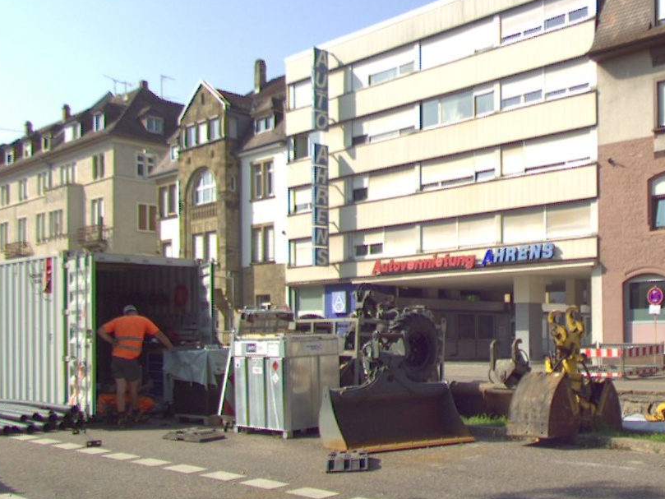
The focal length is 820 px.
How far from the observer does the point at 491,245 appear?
34.9 m

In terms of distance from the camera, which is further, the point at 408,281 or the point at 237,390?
the point at 408,281

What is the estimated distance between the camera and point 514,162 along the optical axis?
112 feet

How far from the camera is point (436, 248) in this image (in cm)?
3724

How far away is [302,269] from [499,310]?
40.0 ft

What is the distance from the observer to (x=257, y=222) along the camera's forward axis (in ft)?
157

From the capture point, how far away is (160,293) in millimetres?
16018

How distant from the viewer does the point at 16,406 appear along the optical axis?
46.2ft

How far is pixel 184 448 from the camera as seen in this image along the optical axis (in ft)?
34.0

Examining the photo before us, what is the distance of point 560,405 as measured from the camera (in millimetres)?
8776

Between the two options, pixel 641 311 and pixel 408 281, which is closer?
pixel 641 311

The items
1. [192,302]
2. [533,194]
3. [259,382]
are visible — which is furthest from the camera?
[533,194]

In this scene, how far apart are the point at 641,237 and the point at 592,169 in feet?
11.2

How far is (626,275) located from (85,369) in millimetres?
22445

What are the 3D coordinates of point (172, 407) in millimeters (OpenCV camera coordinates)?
(-2570, 2515, 13778)

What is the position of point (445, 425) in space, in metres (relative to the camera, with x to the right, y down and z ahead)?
(1.42, 2.16, 10.17)

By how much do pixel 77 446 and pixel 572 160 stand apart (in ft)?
82.7

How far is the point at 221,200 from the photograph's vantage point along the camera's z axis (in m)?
49.0

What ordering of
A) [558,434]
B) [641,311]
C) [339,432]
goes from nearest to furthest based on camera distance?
[558,434], [339,432], [641,311]

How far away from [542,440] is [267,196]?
1554 inches

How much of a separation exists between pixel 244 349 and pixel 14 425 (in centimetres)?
381

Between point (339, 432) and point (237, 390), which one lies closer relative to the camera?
point (339, 432)

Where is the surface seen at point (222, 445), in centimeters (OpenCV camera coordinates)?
(-140, 249, 1082)
